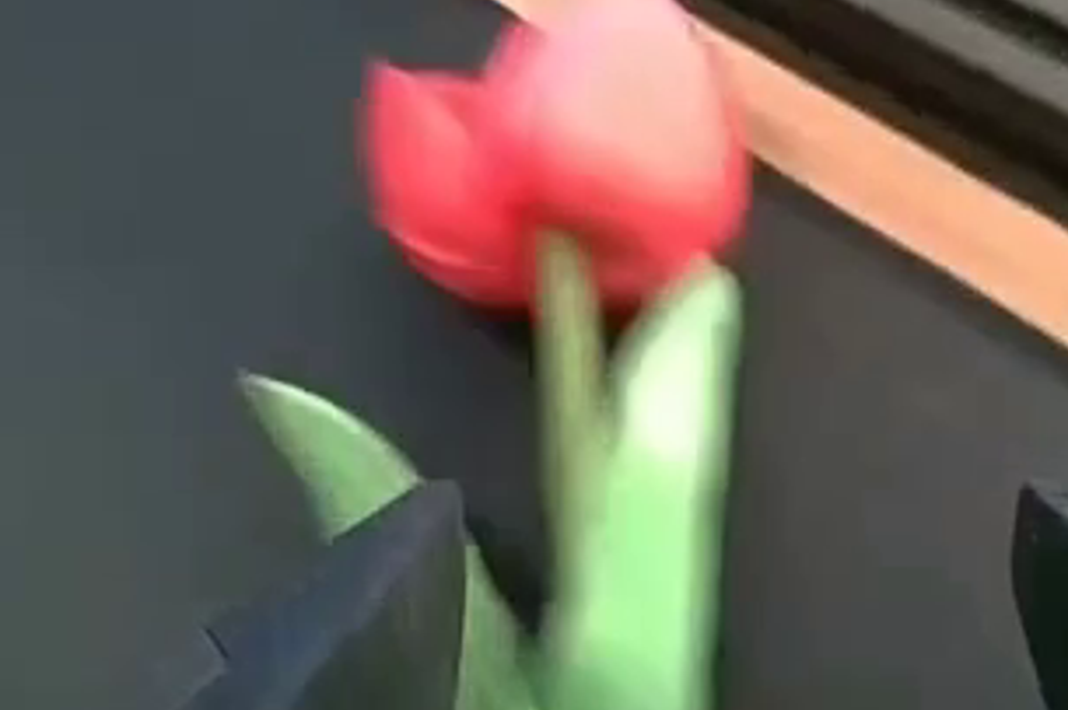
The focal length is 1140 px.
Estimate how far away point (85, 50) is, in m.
0.207
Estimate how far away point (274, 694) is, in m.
0.065
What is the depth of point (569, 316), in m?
0.142
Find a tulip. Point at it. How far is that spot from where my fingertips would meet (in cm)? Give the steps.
Where the fingertips would meet: at (767, 527), depth ≈ 10.9 cm
Tulip: at (565, 148), depth ≈ 14.2 cm
Ahead = object depth - fingertip depth = 14.2 - 10.9 = 3.3 cm
Right of the fingertips ≈ -2.2 cm
Down from the fingertips ≈ -4.2 cm
Total distance = √(ahead² + right² + down²) = √(3.3² + (-2.2)² + (-4.2)²) = 5.8 cm
